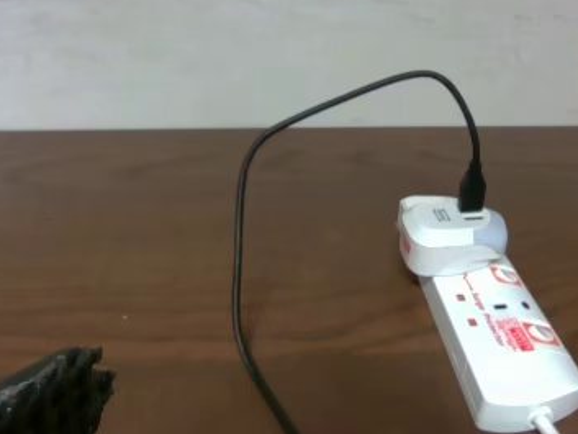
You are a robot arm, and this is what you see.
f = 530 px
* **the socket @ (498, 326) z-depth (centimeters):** 29.6
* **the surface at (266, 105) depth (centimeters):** 60.8
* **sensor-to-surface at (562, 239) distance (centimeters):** 40.7
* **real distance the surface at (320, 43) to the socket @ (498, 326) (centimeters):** 38.4
